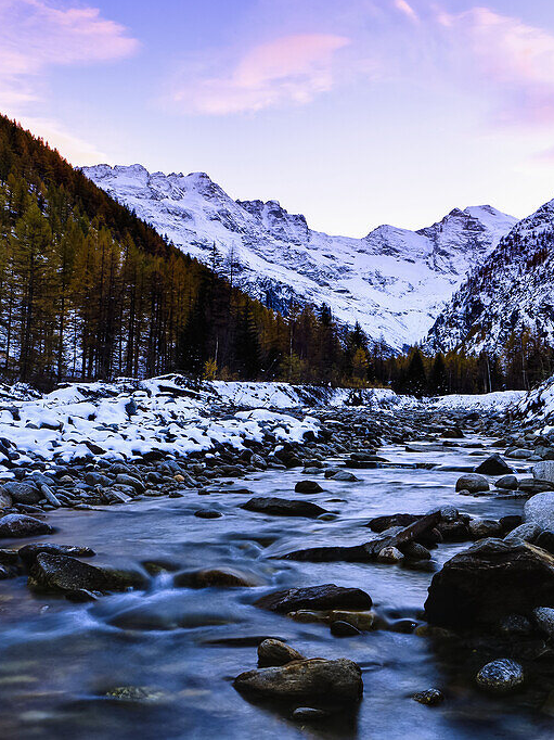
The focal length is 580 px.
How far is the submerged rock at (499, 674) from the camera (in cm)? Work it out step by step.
Opposite edges: (475, 676), (524, 676)
Real size ≈ 33.5 cm
Size in the image = 524 − 475 = 49 px
Distance from the camera = focal length × real size ÷ size in the image = 580 × 33.5 ÷ 49 = 396.5 cm
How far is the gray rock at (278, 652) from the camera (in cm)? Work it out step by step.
Opposite edges: (257, 660), (305, 657)
Real size ≈ 35.1 cm
Size in the image = √((305 − 257)² + (660 − 657)²) = 48 px
Distance from the camera = focal length × real size ÷ size in the image = 580 × 35.1 ÷ 48 = 424.1 cm
